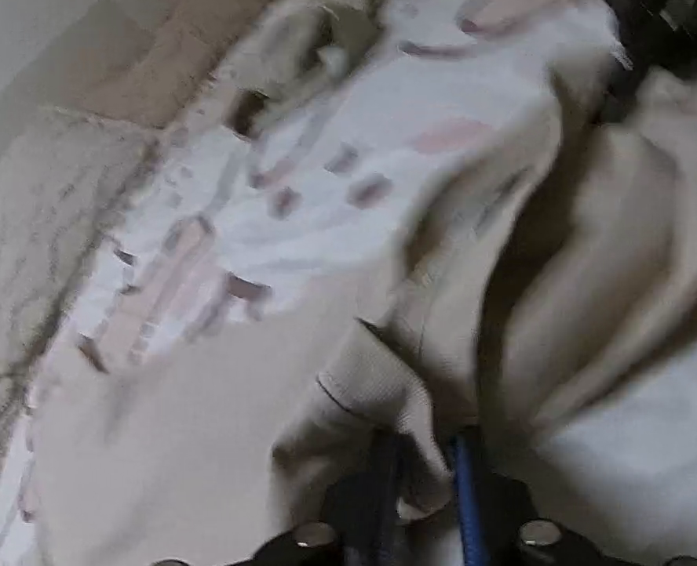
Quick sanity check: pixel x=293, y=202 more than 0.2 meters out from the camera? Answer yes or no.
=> Yes
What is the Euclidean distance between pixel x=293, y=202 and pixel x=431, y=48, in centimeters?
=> 16.6 centimeters
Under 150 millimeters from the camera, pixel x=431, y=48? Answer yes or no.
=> No
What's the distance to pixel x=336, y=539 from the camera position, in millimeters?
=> 78 millimeters
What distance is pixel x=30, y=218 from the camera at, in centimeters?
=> 67.6 centimeters
